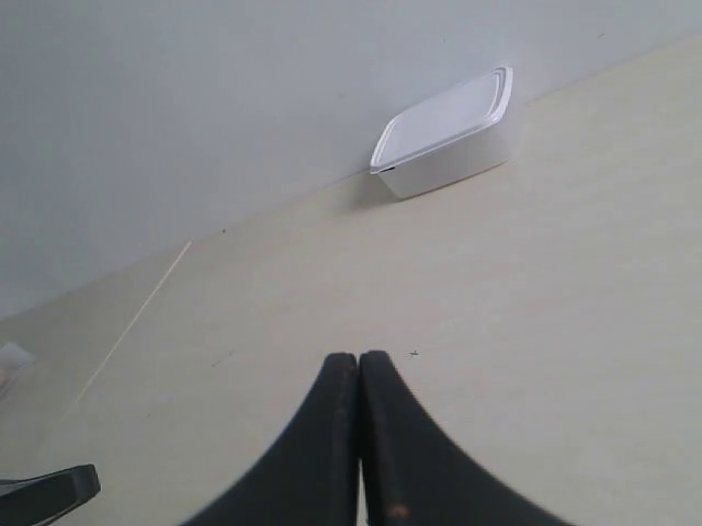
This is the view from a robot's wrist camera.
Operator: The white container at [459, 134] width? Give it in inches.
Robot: 7.3 in
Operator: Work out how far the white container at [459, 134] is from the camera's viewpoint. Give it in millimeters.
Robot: 615 mm
